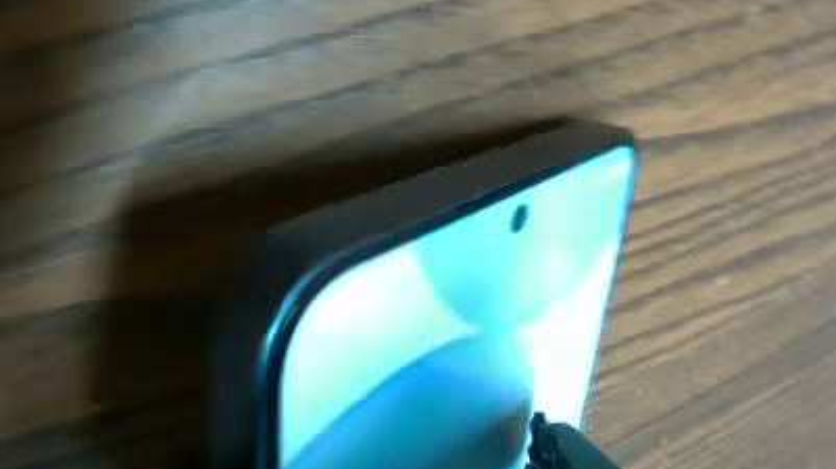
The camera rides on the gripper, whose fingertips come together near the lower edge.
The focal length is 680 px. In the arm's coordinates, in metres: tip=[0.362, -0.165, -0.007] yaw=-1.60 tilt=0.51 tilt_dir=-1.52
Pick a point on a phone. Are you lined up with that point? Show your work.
Phone: pixel (411, 330)
Where the gripper would land: (395, 450)
Gap right in the picture ≈ -0.002 m
Gap up in the picture ≈ 0.025 m
Picture right, in the arm's axes = (cos(yaw), sin(yaw)) = (cos(-1.60), sin(-1.60)) = (-0.029, -1.000)
Picture up, in the arm's axes = (-sin(yaw), cos(yaw)) = (1.000, -0.029)
Move = gap right * picture right + gap up * picture up = -0.002 * (-0.029, -1.000) + 0.025 * (1.000, -0.029) = (0.025, 0.001) m
Goal = tip + move = (0.362, -0.165) + (0.025, 0.001) = (0.387, -0.164) m
Distance to move = sqrt(0.025^2 + 0.001^2) = 0.025 m
Lined up (within 0.02 m)? 0.025 >= 0.02, so no
